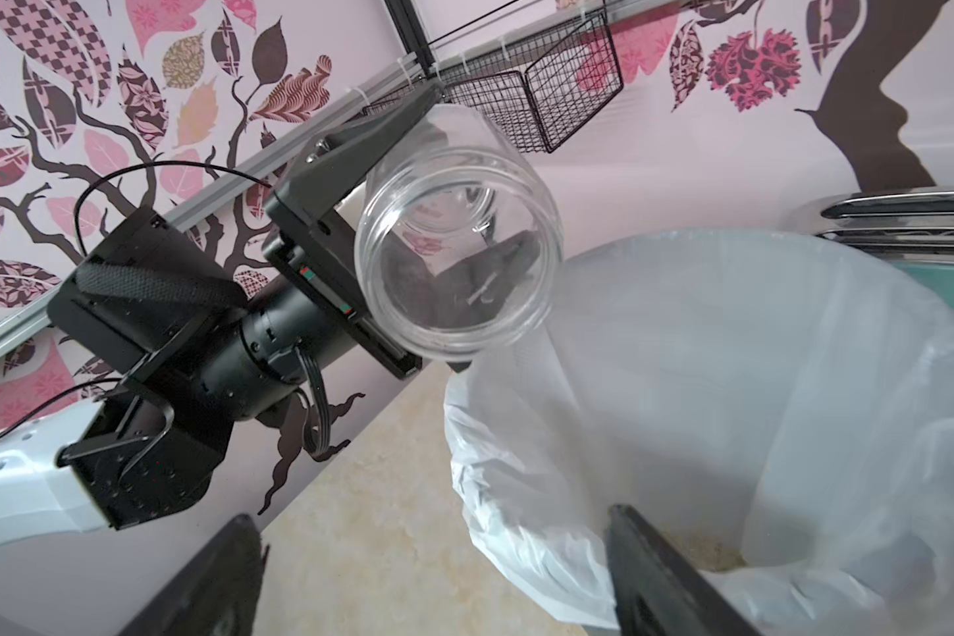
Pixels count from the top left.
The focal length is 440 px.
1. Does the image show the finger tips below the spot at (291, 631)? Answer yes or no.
No.
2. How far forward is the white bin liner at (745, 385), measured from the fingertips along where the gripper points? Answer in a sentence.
To be level with the white bin liner at (745, 385), the gripper must still advance 20 cm.
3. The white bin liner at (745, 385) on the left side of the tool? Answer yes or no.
No.
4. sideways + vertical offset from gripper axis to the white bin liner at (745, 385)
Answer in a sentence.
Move the gripper 23 cm to the right and 12 cm down.
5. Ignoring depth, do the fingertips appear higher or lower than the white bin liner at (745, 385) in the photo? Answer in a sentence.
The fingertips are lower in the photo.
